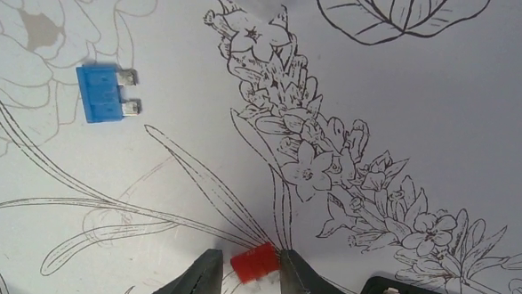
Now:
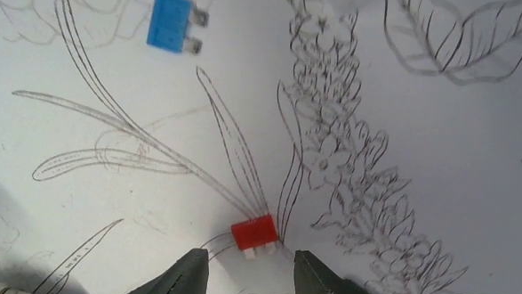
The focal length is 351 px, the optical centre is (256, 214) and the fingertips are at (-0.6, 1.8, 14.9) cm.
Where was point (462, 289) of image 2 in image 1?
[508, 250]
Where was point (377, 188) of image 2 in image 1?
[374, 178]
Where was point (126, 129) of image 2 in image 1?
[104, 205]
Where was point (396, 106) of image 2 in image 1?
[364, 88]
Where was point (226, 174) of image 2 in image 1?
[212, 215]
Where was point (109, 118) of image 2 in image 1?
[85, 200]
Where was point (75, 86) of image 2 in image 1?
[43, 183]
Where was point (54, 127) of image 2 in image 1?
[41, 225]
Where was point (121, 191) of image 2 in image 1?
[122, 261]
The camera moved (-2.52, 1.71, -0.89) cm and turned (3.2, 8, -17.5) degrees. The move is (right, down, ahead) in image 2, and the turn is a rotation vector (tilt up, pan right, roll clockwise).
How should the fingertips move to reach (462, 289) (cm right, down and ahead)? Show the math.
Match in image 1: (508, 250)
Lens distortion: small
With the camera's turn undone = (508, 250) rotated by (-3.2, -8, 17.5) degrees = (420, 328)
Parallax in x = 420 - 462 = -42 px
Pixels from centre = 420 - 256 = 164 px
Depth = (focal length * move right - pixels from centre * move ahead) / parallax = (351 * (-2.52) - 164 * (-0.89)) / (-42) = (-884.52 - (-145.96)) / (-42) = -738.56 / (-42) = 17.6 cm
Right of the camera ~ 10.5 cm
Down from the camera ~ 3.8 cm
From the fingertips = (right, down, depth) - fingertips = (10.5, 3.8, 17.6) - (-0.6, 1.8, 14.9) = (11.1, 2.0, 2.7) cm
Is that point where the fingertips would close? no
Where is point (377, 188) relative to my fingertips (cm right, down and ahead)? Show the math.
Match in image 1: (374, 178)
Lens distortion: small
With the camera's turn undone = (374, 178) rotated by (-3.2, -8, 17.5) degrees = (324, 227)
Parallax in x = 324 - 377 = -53 px
Pixels from centre = 324 - 256 = 68 px
Depth = (focal length * move right - pixels from centre * move ahead) / parallax = (351 * (-2.52) - 68 * (-0.89)) / (-53) = (-884.52 - (-60.52)) / (-53) = -824 / (-53) = 15.5 cm
Right of the camera = (x - centre x) * depth / focal length = (377 - 256) * 15.5 / 351 = 5.3 cm
Down from the camera = (y - centre y) * depth / focal length = (188 - 214) * 15.5 / 351 = -1.1 cm
From the fingertips = (right, down, depth) - fingertips = (5.3, -1.1, 15.5) - (-0.6, 1.8, 14.9) = (5.9, -2.9, 0.6) cm
Is that point where the fingertips would close? no
